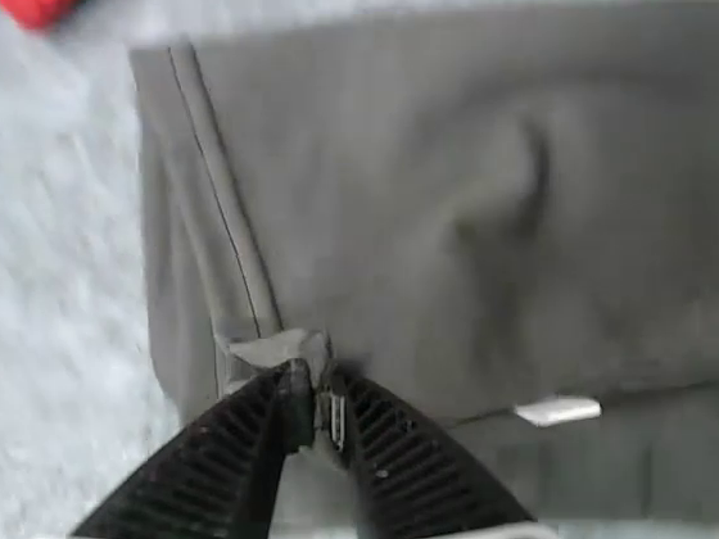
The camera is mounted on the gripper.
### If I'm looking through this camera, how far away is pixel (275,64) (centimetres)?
Pixel (275,64) sits about 17.5 cm away.

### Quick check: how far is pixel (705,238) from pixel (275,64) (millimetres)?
Looks like 137 mm.

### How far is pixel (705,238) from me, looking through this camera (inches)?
Looks like 6.9 in.

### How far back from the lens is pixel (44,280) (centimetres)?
Its depth is about 18.7 cm.

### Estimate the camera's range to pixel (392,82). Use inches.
I'd say 6.8 in.

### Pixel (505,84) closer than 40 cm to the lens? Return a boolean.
true

